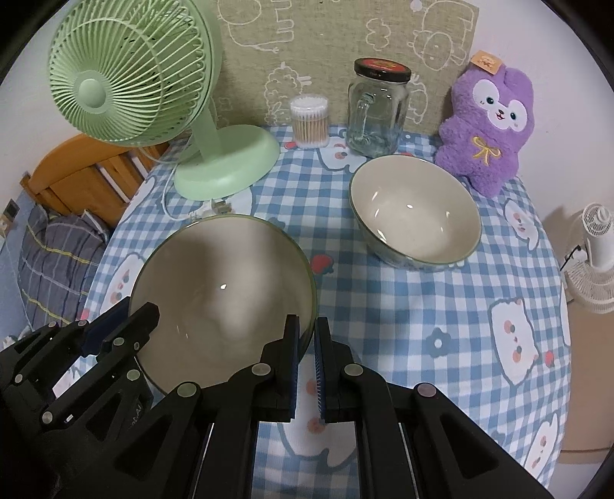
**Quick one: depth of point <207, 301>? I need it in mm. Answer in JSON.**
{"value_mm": 170}

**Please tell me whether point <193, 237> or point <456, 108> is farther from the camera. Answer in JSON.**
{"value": "point <456, 108>"}

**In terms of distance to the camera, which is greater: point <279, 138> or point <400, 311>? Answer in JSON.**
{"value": "point <279, 138>"}

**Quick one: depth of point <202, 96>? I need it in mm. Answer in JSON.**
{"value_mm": 156}

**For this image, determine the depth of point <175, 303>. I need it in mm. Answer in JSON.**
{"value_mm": 158}

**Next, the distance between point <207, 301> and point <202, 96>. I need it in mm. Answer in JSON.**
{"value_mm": 179}

